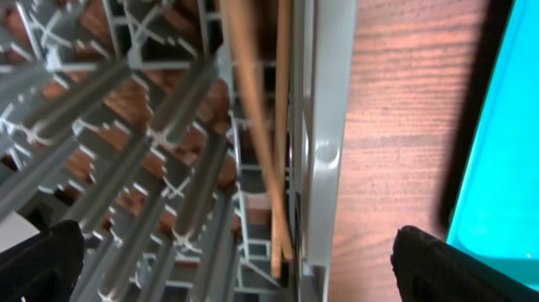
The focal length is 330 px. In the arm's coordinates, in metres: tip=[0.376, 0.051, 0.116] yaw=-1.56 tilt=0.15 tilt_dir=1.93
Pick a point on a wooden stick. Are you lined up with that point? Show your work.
Wooden stick: at (281, 67)
Spot straight below the gripper: (264, 95)
Error right in the picture ≈ 0.008 m
Error up in the picture ≈ 0.019 m
Picture right, in the arm's axes = (cos(yaw), sin(yaw)) = (cos(-1.56), sin(-1.56)) = (0.011, -1.000)
Picture up, in the arm's axes = (-sin(yaw), cos(yaw)) = (1.000, 0.011)
Move = error right × picture right + error up × picture up = 0.008 × (0.011, -1.000) + 0.019 × (1.000, 0.011) = (0.019, -0.008) m
Target = tip + move = (0.376, 0.051) + (0.019, -0.008) = (0.395, 0.043) m
Distance to move = √(0.019² + (-0.008)²) = 0.021 m
Lined up (within 0.02 m)? 0.021 ≥ 0.02, so no
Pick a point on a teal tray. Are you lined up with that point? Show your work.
Teal tray: at (503, 231)
Spot straight below the gripper: (264, 95)
Error right in the picture ≈ 0.177 m
Error up in the picture ≈ -0.105 m
Picture right, in the arm's axes = (cos(yaw), sin(yaw)) = (cos(-1.56), sin(-1.56)) = (0.011, -1.000)
Picture up, in the arm's axes = (-sin(yaw), cos(yaw)) = (1.000, 0.011)
Move = error right × picture right + error up × picture up = 0.177 × (0.011, -1.000) + (-0.105) × (1.000, 0.011) = (-0.103, -0.178) m
Target = tip + move = (0.376, 0.051) + (-0.103, -0.178) = (0.273, -0.127) m
Distance to move = √((-0.103)² + (-0.178)²) = 0.206 m
Lined up (within 0.02 m)? 0.206 ≥ 0.02, so no
